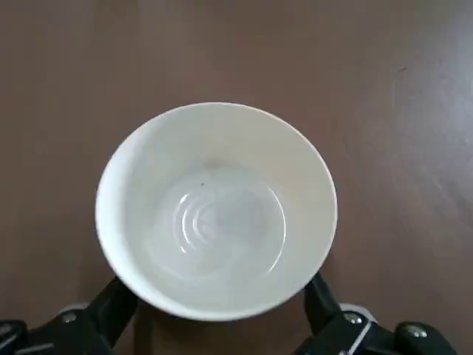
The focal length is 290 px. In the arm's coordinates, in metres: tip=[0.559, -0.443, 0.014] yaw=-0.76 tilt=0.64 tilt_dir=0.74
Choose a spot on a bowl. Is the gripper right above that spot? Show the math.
Bowl: pixel (217, 210)
Spot straight below the gripper: (222, 278)
Offset right in the image ≈ -0.005 m
Offset up in the image ≈ 0.043 m
Image right, in the arm's axes = (cos(yaw), sin(yaw)) = (cos(-0.76), sin(-0.76)) = (0.725, -0.689)
Image up, in the arm's axes = (-sin(yaw), cos(yaw)) = (0.689, 0.725)
Move = offset right × image right + offset up × image up = -0.005 × (0.725, -0.689) + 0.043 × (0.689, 0.725) = (0.026, 0.035) m
Target = tip + move = (0.559, -0.443) + (0.026, 0.035) = (0.585, -0.408) m
Length of the move = √(0.026² + 0.035²) = 0.044 m
Lined up (within 0.02 m)? 0.044 ≥ 0.02, so no
